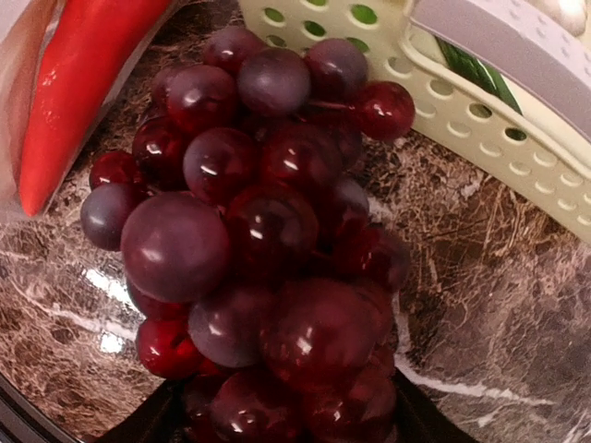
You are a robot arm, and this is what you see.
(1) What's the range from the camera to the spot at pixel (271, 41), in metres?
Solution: 0.104 m
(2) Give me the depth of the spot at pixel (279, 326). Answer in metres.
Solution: 0.061 m
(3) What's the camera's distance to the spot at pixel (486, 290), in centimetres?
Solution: 11.4 cm
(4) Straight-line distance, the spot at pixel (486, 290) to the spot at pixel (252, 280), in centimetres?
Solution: 10.3 cm
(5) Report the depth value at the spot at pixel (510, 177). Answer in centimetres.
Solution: 10.5 cm
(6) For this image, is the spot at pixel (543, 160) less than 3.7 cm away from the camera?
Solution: no
